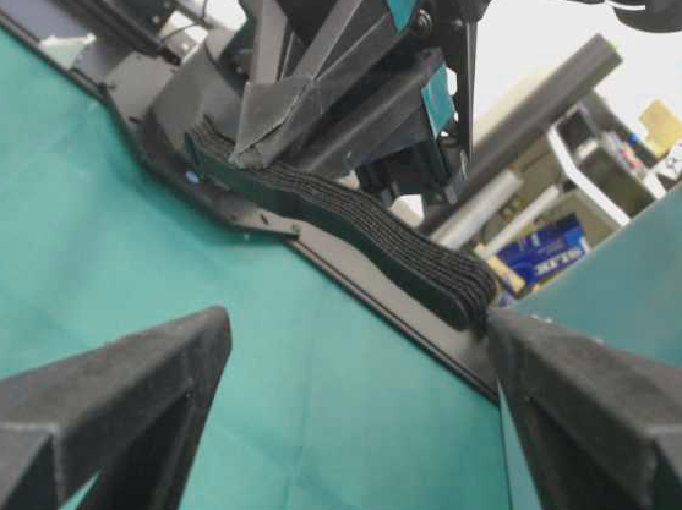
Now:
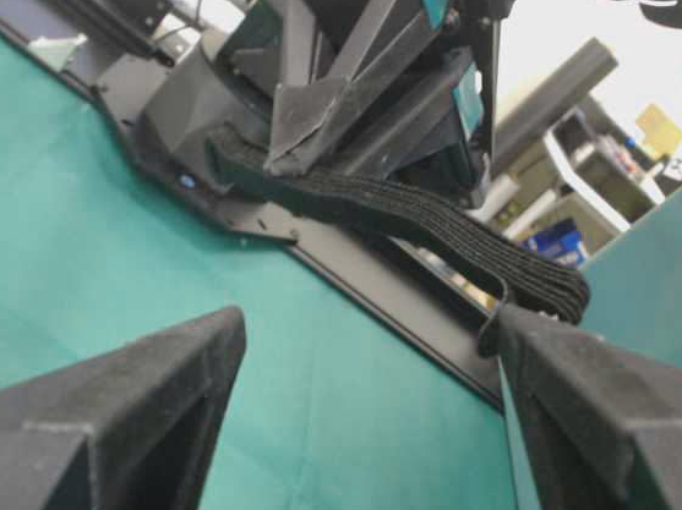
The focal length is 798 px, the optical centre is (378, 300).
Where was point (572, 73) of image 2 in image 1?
[576, 70]
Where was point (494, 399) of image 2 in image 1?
[488, 391]
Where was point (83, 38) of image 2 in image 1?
[92, 37]
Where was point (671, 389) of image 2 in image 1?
on the gripper
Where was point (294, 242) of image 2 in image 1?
[295, 237]
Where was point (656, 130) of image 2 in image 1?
[660, 126]
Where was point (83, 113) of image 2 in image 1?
[92, 110]
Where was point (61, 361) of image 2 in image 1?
[70, 350]
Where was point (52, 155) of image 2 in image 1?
[61, 152]
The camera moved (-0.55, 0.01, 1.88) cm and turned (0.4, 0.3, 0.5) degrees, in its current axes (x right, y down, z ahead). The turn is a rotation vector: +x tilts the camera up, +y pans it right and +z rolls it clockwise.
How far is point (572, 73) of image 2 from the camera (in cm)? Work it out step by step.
Same point in image 1: (576, 70)
Lens distortion: small
Without the rotation = (576, 70) rotated by (-0.4, -0.3, -0.5) degrees = (569, 75)
Shift in x = 569 - 572 = -3 px, too small to triangulate
Depth by eye: about 248.6 cm
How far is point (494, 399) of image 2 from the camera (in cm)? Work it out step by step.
Same point in image 1: (488, 391)
Lens distortion: small
Without the rotation = (488, 391) rotated by (-0.4, -0.3, -0.5) degrees = (485, 396)
Shift in x = 485 - 494 = -9 px, too small to triangulate
Depth by eye: about 78.2 cm
